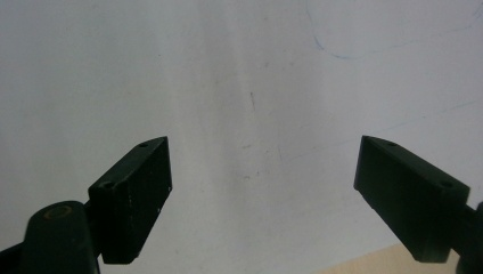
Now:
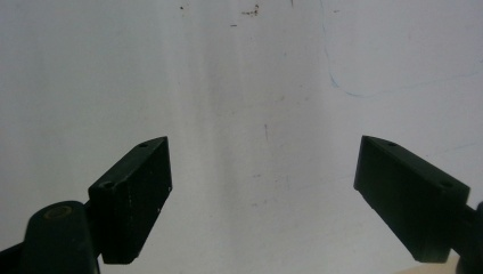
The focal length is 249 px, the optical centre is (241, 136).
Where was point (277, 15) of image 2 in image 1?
out of view
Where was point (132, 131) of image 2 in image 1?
[116, 107]
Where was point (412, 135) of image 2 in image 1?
[407, 96]
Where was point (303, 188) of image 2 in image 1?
[296, 158]
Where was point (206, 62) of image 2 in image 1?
[185, 31]
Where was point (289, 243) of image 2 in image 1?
[287, 216]
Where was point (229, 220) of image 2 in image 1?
[222, 195]
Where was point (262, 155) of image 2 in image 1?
[250, 125]
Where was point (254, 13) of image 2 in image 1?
out of view
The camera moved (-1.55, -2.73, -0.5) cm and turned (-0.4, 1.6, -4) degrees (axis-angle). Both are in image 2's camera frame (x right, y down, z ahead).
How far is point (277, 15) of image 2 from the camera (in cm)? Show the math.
In image 1: out of view, so can't triangulate
Depth by eye ≈ 19.8 cm
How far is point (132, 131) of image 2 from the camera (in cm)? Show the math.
In image 1: (116, 107)
Lens distortion: small
Corrected for the turn = (116, 107) rotated by (0.4, -1.6, 4) degrees = (109, 96)
Disparity in y = 96 - 131 = -35 px
Pixels from centre = 96 - 136 = -40 px
Depth = (focal length × move down - pixels from centre × move ahead) / disparity = (249 × (-2.73) - (-40) × (-0.5)) / (-35) = (-679.77 - 20) / (-35) = -699.77 / (-35) = 20.0 cm
